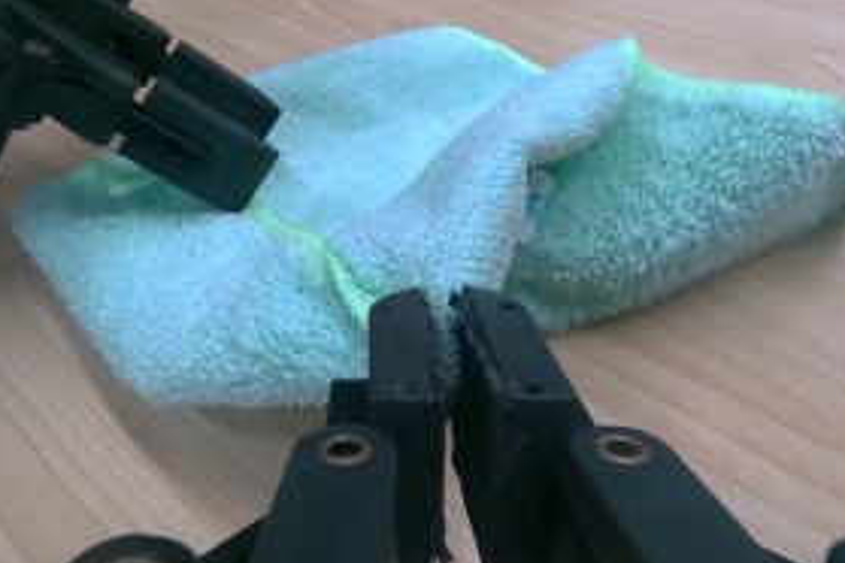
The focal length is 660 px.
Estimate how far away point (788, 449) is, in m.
0.15
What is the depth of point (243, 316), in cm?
15.7
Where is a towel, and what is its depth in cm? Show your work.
Position in the image: (573, 186)
Edges: (64, 301), (798, 91)
Size in pixels = sqrt((798 - 64)^2 + (301 - 91)^2) = 763 px
Real size ≈ 21.2 cm
Depth = focal length * real size / size in pixels = 660 * 21.2 / 763 = 18.3 cm
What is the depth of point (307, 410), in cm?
17.7
